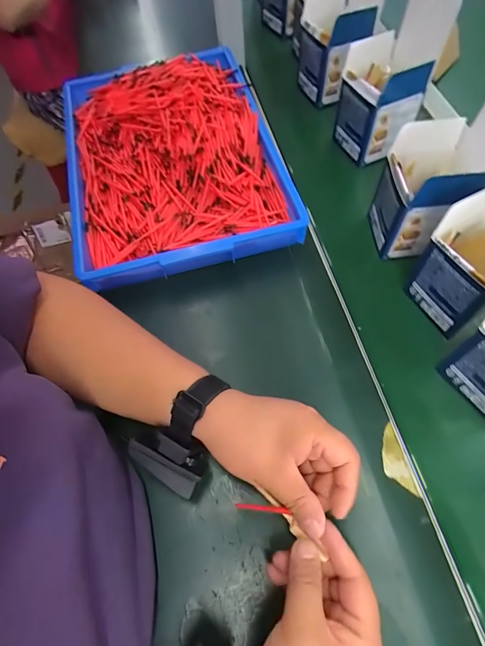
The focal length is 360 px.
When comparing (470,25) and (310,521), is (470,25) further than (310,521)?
Yes

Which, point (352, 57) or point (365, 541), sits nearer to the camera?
point (365, 541)

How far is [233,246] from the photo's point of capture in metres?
0.440

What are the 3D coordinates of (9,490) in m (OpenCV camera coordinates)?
(-0.131, 0.094, 0.198)

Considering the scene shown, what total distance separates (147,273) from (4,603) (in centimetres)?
34.1

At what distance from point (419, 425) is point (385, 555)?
0.267m

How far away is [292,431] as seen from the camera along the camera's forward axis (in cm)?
27.5

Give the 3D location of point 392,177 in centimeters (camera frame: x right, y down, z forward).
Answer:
(16.8, -16.3, 41.2)

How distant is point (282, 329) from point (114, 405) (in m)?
0.253

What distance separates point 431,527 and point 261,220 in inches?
15.08

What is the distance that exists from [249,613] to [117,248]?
415 millimetres

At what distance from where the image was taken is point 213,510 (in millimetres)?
344

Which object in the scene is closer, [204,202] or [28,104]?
[204,202]

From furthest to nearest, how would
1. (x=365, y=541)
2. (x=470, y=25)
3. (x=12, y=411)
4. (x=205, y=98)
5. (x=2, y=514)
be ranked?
(x=470, y=25)
(x=205, y=98)
(x=365, y=541)
(x=12, y=411)
(x=2, y=514)

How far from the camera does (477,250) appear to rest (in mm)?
374

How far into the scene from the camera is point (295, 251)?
0.481 m

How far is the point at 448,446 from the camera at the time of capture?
508 millimetres

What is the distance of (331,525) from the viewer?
277mm

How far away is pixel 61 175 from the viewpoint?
1.246 meters

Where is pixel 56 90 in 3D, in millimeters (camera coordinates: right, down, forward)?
(-457, -567, 902)

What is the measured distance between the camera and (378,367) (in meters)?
0.578

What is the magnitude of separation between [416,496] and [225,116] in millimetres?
550

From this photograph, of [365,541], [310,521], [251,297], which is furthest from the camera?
[251,297]
